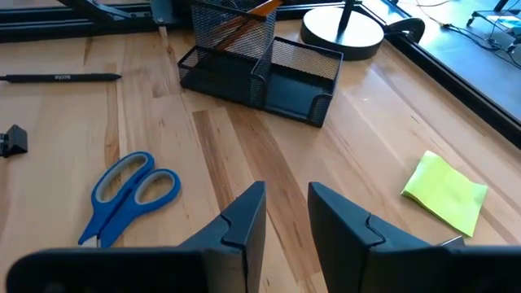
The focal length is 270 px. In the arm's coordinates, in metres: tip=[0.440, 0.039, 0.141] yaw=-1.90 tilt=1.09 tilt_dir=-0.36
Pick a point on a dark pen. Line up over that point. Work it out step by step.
Dark pen: at (15, 78)
Spot straight below the gripper: (265, 288)
Gap right in the picture ≈ -0.333 m
Gap up in the picture ≈ 0.235 m
Picture right, in the arm's axes = (cos(yaw), sin(yaw)) = (cos(-1.90), sin(-1.90)) = (-0.323, -0.946)
Picture up, in the arm's axes = (-sin(yaw), cos(yaw)) = (0.946, -0.323)
Move = gap right × picture right + gap up × picture up = -0.333 × (-0.323, -0.946) + 0.235 × (0.946, -0.323) = (0.330, 0.239) m
New position = tip + move = (0.440, 0.039) + (0.330, 0.239) = (0.770, 0.278) m
Distance to move = √(0.330² + 0.239²) = 0.407 m
Lined up before the move (within 0.02 m)? 0.407 ≥ 0.02, so no
